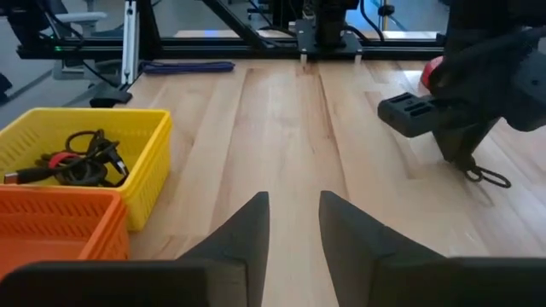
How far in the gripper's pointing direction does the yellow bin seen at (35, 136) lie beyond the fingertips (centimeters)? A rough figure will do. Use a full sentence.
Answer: The remaining forward travel before the fingers are even with the yellow bin seen at (35, 136) is 17cm.
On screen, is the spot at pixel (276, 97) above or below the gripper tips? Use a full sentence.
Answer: The spot at pixel (276, 97) appears above the gripper tips in the picture.
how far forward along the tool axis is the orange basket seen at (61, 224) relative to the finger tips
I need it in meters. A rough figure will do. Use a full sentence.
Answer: Looking down the gripper's axis, the fingertips are behind the orange basket seen at (61, 224) by 0.09m.
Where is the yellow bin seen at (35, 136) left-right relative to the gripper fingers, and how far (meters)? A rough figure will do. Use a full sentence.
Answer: The side-to-side move that centers the gripper on the yellow bin seen at (35, 136) is 0.25m left.
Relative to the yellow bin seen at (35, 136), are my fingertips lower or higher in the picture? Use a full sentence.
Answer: The fingertips are lower in the picture.
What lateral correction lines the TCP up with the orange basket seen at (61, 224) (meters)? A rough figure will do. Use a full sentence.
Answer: The side-to-side move that centers the gripper on the orange basket seen at (61, 224) is 0.17m left.
